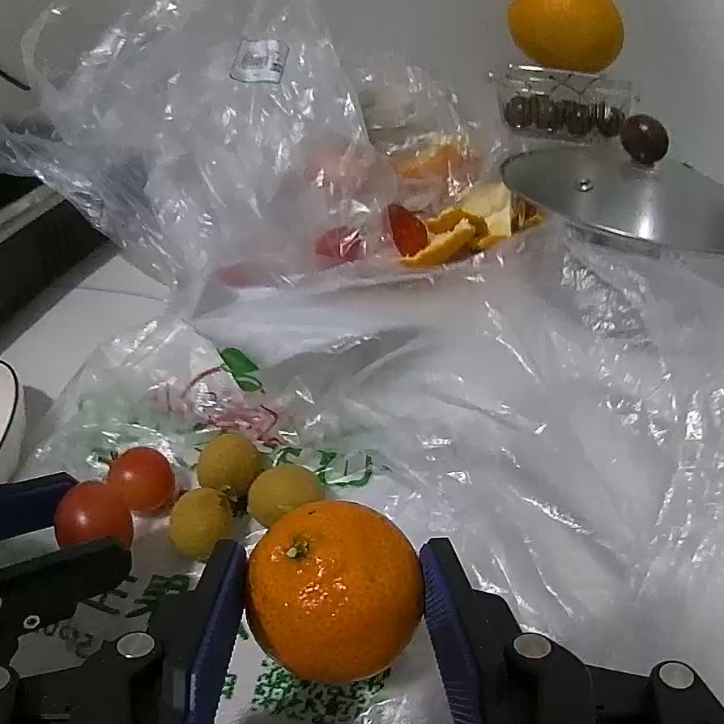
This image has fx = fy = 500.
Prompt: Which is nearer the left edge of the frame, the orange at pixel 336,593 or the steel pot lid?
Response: the orange

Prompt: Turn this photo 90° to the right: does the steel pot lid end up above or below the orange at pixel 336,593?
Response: below

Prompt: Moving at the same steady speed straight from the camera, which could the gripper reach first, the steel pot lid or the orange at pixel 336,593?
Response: the orange

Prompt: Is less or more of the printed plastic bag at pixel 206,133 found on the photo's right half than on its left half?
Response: less

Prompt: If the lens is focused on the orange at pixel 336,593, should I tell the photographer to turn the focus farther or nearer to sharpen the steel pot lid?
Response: farther

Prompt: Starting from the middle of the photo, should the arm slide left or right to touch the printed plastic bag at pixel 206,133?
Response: left

